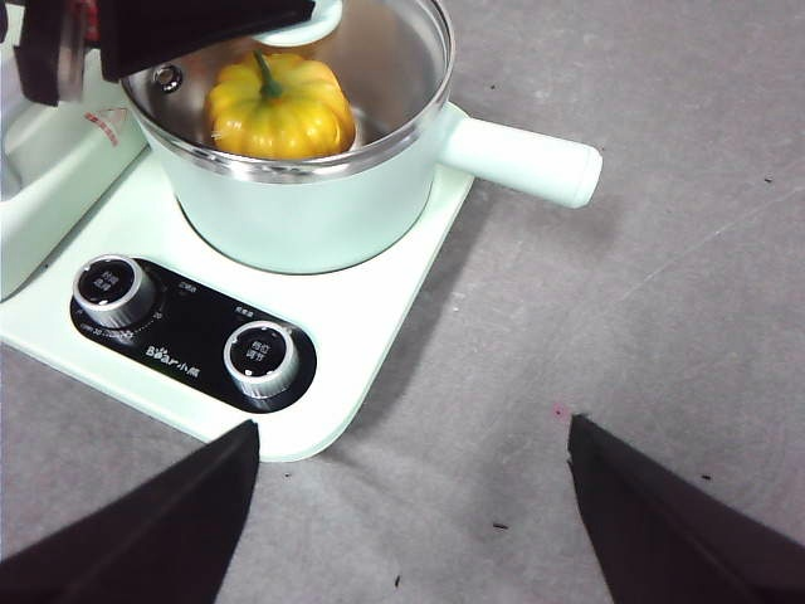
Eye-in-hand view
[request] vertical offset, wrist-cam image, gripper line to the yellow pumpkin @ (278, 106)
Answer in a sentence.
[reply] In the wrist camera image, the vertical offset of the yellow pumpkin @ (278, 106) from the gripper's pointing line is 5.9 centimeters up.
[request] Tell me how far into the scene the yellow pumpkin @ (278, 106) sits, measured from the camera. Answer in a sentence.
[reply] From where the picture was taken, the yellow pumpkin @ (278, 106) is about 30.4 centimeters away.
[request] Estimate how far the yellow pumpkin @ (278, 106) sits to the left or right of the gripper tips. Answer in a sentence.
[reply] The TCP must translate sideways to align with the yellow pumpkin @ (278, 106), by 7.2 centimeters left.
